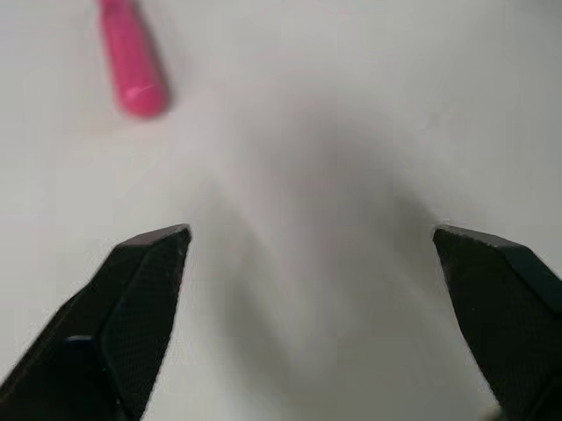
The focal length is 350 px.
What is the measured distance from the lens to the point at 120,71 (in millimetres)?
163

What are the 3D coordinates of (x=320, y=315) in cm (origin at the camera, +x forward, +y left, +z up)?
(12.9, -1.5, -4.0)

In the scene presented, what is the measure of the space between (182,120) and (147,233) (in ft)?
0.31

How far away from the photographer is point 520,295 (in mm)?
64

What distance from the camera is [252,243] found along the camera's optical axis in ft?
0.46

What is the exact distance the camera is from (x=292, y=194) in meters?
0.15

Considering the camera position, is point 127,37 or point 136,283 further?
point 127,37

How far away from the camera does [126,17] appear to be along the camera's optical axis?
0.17 metres

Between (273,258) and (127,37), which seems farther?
(127,37)

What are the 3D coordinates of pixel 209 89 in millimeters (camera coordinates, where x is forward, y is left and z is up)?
(174, 36, 60)

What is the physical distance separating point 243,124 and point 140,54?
0.06 metres

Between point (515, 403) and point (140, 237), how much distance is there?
3.40 inches

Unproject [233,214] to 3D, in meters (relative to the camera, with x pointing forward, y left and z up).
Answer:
(0.146, 0.020, -0.002)

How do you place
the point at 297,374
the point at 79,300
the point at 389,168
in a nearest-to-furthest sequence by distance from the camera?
the point at 79,300
the point at 297,374
the point at 389,168

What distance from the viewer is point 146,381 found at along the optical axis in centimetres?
6.8

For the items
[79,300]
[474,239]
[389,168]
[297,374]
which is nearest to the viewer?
[79,300]

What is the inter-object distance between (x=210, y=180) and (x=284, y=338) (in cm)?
7.4

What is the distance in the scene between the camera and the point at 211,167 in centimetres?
15.6

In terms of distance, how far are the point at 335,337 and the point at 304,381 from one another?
19 millimetres

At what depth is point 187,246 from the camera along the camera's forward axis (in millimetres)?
98

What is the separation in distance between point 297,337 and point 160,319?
0.06 metres

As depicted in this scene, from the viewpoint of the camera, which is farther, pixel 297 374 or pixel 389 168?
pixel 389 168

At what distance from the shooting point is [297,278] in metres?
0.14
